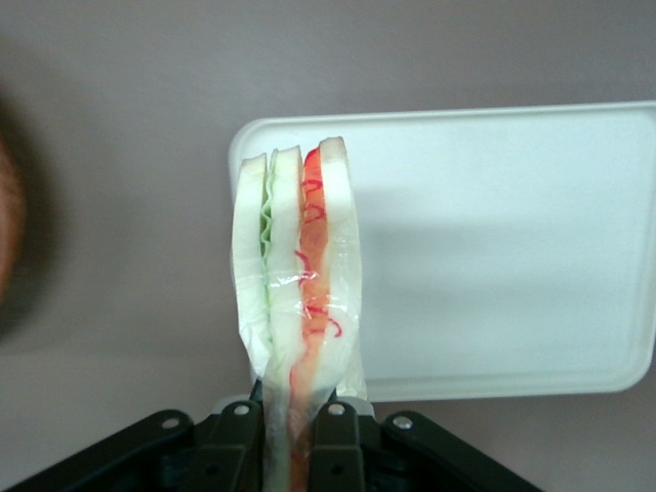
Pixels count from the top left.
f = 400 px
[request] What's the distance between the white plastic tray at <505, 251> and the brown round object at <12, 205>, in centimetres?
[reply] 41.0
